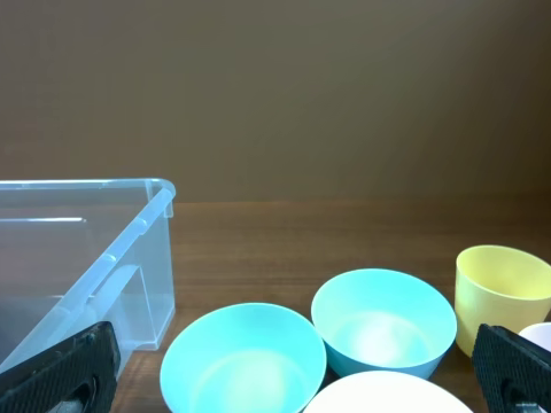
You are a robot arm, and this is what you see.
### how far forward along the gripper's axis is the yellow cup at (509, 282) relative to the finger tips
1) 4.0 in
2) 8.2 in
2) 8.2 in

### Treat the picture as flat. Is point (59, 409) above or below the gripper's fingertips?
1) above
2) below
2) below

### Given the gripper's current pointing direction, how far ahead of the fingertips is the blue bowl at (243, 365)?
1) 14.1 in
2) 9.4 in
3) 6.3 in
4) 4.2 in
3) 6.3 in

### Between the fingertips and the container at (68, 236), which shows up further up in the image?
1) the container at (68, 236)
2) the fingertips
1) the container at (68, 236)

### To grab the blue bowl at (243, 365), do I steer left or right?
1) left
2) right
1) left

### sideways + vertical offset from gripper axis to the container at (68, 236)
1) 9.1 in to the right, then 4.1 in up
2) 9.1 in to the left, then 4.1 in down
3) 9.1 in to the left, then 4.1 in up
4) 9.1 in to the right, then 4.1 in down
2) 9.1 in to the left, then 4.1 in down

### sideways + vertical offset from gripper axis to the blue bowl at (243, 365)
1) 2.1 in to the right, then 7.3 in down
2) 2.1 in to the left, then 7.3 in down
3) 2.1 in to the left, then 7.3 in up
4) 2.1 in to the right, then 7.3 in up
2) 2.1 in to the left, then 7.3 in down

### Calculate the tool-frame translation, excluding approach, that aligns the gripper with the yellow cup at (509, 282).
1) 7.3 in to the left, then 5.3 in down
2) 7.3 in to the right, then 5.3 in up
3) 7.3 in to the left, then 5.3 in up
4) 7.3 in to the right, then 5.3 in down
4) 7.3 in to the right, then 5.3 in down

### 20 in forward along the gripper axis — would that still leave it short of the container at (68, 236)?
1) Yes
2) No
2) No

